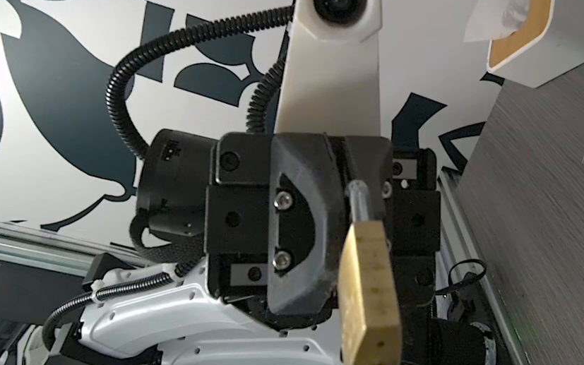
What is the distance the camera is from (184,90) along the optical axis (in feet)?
2.279

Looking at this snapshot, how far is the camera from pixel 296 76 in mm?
203

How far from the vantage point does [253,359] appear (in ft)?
1.527

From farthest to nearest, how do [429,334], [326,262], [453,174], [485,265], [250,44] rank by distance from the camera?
[453,174]
[250,44]
[485,265]
[429,334]
[326,262]

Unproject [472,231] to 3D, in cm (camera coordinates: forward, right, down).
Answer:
(58.0, 23.2, 6.0)

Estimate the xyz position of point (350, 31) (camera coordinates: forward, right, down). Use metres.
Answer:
(0.192, 0.025, -0.058)

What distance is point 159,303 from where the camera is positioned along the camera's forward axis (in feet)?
1.401

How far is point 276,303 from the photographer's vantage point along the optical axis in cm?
18.3

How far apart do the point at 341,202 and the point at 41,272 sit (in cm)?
85.6

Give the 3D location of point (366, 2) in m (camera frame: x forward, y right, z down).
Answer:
(0.188, 0.031, -0.069)

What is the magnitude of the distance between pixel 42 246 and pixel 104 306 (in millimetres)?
403

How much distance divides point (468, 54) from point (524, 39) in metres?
0.218

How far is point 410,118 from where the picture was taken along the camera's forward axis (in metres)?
0.694

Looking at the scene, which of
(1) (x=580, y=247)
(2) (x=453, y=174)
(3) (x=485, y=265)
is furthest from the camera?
(2) (x=453, y=174)

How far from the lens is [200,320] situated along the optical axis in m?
0.401

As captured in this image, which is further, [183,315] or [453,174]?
[453,174]

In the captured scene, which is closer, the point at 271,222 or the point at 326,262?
the point at 326,262

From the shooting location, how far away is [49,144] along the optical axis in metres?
0.743

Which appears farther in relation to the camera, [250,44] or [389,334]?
[250,44]

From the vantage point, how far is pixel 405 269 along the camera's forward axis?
19.9 cm

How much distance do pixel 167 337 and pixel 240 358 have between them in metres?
0.073

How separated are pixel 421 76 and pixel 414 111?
0.051 metres

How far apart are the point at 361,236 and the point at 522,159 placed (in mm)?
457
